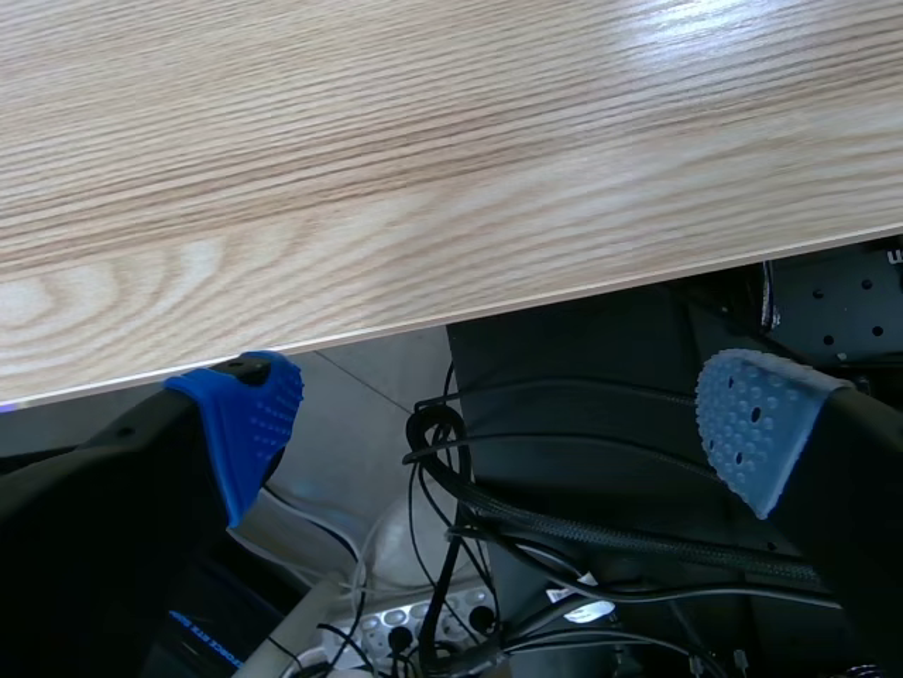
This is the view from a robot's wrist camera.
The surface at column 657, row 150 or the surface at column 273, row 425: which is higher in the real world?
It's the surface at column 273, row 425.
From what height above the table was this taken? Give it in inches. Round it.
The camera is at 6 inches.
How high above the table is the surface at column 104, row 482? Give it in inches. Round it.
Its height is 3 inches.
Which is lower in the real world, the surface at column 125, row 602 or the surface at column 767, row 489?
The surface at column 767, row 489 is lower.
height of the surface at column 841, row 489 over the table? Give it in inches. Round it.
Its height is 2 inches.
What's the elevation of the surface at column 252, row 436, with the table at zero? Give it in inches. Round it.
Its height is 2 inches.
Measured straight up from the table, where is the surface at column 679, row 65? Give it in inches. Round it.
Its height is 0 inches.
